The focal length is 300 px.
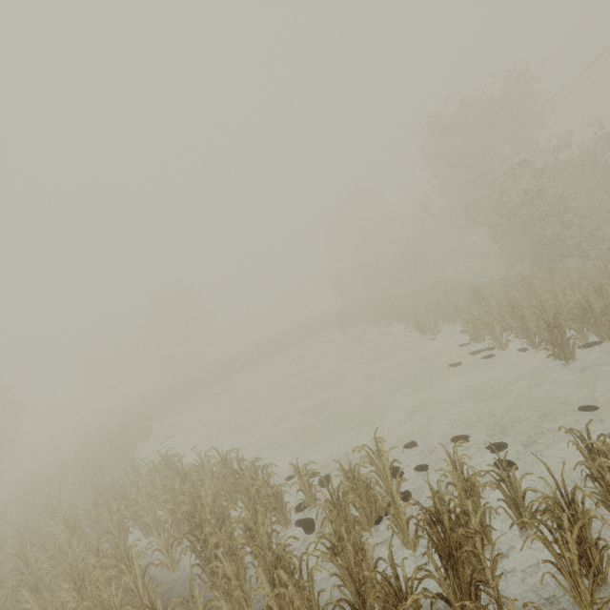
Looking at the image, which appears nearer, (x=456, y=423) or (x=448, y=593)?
(x=448, y=593)

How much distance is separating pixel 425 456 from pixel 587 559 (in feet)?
15.2

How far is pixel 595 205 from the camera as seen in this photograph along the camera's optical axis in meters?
17.0

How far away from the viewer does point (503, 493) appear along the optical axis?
5336 millimetres

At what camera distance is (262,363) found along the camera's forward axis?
32125 millimetres

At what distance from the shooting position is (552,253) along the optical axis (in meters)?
16.5

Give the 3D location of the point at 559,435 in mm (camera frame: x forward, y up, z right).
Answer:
(7422, -3166, 6204)

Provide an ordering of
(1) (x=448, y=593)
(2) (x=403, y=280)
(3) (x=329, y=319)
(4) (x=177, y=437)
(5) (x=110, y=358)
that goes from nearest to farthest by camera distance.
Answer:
1. (1) (x=448, y=593)
2. (4) (x=177, y=437)
3. (2) (x=403, y=280)
4. (3) (x=329, y=319)
5. (5) (x=110, y=358)

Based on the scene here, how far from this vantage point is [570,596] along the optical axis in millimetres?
4016

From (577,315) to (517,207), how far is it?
9485 mm

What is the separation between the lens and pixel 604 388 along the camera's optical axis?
823 centimetres

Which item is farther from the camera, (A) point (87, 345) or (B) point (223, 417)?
(A) point (87, 345)

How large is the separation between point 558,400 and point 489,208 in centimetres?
1656

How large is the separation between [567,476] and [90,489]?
1942cm

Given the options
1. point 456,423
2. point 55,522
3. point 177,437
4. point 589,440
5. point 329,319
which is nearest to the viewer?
point 589,440

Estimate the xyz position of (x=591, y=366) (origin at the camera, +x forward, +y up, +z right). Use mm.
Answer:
(9234, -1861, 8672)

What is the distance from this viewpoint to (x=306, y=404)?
16.6 m

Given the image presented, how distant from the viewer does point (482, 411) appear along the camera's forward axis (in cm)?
966

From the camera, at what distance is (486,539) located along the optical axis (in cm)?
531

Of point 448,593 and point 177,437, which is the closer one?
point 448,593

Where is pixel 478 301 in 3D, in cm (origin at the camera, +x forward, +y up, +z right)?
(1608, 18, 917)
